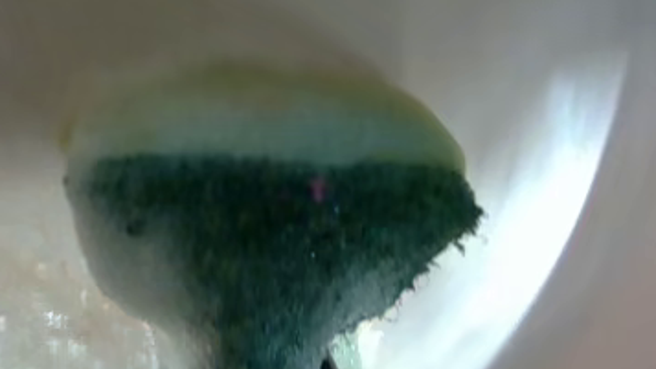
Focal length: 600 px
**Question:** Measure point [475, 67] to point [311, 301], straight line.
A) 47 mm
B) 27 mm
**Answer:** A) 47 mm

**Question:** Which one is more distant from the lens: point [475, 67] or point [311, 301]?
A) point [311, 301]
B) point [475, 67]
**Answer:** B) point [475, 67]

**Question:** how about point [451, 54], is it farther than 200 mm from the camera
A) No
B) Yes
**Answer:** A) No

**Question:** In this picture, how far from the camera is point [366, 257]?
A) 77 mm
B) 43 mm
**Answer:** A) 77 mm

